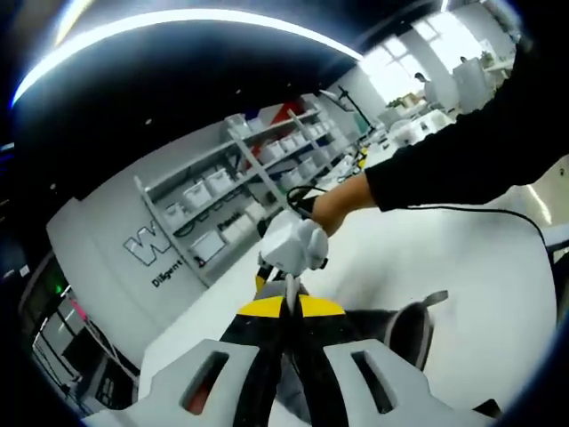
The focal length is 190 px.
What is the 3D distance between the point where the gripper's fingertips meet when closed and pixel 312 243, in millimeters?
99

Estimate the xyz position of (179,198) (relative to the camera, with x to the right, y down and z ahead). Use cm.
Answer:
(-157.1, -20.9, 240.1)

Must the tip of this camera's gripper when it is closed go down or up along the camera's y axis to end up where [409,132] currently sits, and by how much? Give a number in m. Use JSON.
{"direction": "up", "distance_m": 0.503}

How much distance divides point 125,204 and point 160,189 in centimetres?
68.0

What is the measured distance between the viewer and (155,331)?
63.80 inches

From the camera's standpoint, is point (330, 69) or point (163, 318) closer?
point (163, 318)

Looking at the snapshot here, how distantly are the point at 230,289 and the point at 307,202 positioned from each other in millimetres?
600

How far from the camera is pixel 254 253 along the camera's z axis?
0.981 m

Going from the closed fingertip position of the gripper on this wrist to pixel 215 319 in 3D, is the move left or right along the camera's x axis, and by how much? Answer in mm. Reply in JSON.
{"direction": "left", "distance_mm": 242}

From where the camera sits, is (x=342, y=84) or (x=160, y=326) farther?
(x=342, y=84)

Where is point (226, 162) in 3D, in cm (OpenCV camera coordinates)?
(-104.7, -86.4, 300.8)

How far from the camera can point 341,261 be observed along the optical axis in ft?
1.384

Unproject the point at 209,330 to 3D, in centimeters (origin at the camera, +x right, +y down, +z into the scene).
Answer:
(-25.1, 37.3, 48.0)

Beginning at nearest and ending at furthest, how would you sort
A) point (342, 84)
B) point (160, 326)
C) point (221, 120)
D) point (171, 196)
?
point (160, 326) → point (171, 196) → point (221, 120) → point (342, 84)

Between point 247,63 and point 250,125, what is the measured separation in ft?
3.652

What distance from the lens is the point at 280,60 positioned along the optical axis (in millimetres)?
2662

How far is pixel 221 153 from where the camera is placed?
100.87 inches

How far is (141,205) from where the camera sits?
6.749 feet

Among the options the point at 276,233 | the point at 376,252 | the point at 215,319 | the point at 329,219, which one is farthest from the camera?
the point at 215,319

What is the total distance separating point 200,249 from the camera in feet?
6.866

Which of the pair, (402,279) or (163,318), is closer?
(402,279)

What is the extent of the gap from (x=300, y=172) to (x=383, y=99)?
3.718 m

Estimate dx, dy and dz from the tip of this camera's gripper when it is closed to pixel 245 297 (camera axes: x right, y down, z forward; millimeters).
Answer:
(-134, 223, 436)

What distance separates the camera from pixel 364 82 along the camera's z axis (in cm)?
430.8

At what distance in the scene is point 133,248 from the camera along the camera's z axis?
184.6 centimetres

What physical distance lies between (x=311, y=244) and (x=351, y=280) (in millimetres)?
183

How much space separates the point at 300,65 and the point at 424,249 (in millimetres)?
4377
